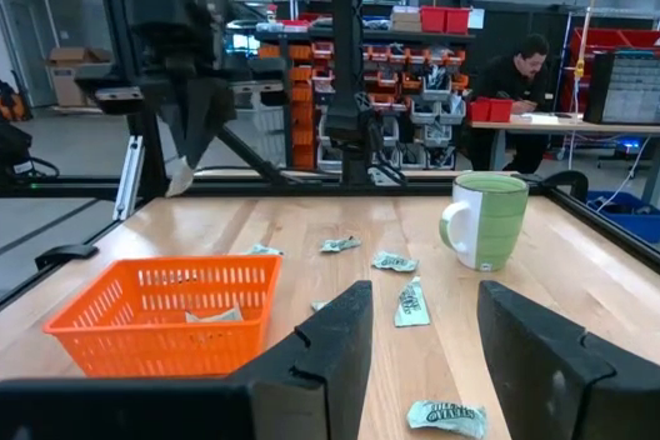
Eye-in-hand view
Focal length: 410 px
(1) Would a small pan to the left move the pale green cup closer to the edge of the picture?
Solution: yes
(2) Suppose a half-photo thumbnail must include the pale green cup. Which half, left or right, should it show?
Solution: right
